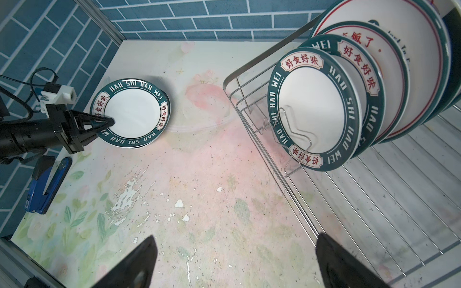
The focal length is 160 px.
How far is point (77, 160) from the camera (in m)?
0.498
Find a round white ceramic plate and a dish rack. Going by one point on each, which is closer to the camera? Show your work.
Round white ceramic plate: at (311, 90), depth ~ 24.8 cm
Dish rack: at (385, 203), depth ~ 28.3 cm
Comparison: 24.8 < 28.3
Answer: round white ceramic plate
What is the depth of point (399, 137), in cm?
21.9
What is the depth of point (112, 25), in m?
0.624
